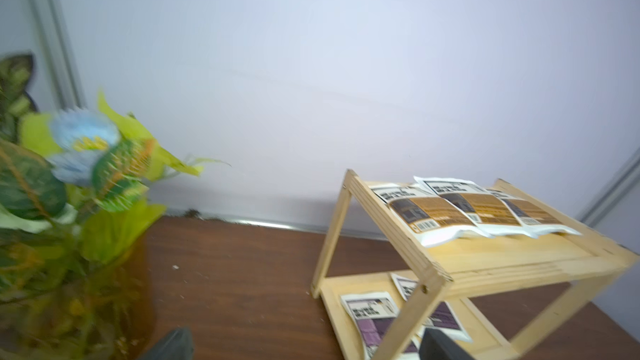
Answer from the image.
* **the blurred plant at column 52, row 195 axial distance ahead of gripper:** 11.0 cm
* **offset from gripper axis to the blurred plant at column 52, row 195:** left by 20.1 cm; up by 0.0 cm
